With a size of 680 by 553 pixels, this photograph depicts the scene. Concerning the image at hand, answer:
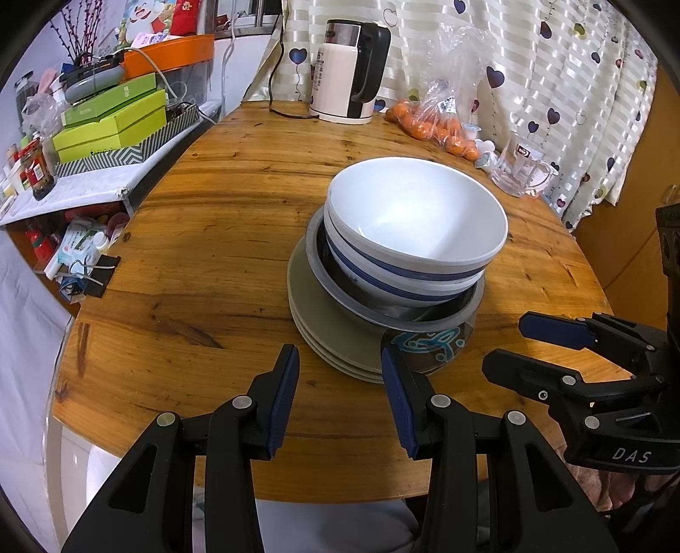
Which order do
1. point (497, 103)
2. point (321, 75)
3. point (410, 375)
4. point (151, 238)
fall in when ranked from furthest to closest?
1. point (497, 103)
2. point (321, 75)
3. point (151, 238)
4. point (410, 375)

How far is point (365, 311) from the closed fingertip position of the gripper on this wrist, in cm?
2.6

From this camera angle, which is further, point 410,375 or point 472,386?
point 472,386

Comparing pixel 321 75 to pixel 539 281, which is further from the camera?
pixel 321 75

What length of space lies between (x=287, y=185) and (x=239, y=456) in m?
0.301

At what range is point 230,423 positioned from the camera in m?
0.065

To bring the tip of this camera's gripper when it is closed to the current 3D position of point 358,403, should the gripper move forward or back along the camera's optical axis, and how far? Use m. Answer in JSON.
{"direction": "forward", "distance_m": 0.036}

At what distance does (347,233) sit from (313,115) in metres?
0.491

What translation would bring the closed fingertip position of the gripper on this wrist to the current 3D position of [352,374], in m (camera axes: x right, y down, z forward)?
(0.009, 0.023, 0.031)

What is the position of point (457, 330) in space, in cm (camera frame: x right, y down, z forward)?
(8.6, 3.3, 17.3)

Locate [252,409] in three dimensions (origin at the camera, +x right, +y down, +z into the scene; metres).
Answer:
(-0.027, 0.039, 0.073)

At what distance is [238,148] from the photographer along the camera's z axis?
13.94 inches

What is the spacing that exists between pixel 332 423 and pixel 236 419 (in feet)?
0.347

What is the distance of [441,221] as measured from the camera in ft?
0.593

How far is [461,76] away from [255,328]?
0.605m

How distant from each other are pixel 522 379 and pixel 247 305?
0.630ft

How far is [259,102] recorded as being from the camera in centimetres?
54.0

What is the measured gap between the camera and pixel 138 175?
0.998 ft

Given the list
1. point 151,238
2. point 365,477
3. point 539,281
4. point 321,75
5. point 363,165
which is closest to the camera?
point 365,477

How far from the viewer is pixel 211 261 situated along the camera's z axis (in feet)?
0.716

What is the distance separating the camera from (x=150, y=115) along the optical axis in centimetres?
31.8

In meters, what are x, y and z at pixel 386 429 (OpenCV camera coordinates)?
(0.034, 0.099, 0.158)

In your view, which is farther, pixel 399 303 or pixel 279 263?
pixel 279 263

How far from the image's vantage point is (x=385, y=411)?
16.5cm

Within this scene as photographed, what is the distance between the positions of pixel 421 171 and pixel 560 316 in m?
0.265

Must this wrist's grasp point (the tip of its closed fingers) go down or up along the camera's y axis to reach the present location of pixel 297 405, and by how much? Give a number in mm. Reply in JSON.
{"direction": "down", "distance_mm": 45}

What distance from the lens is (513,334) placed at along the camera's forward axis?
0.715ft
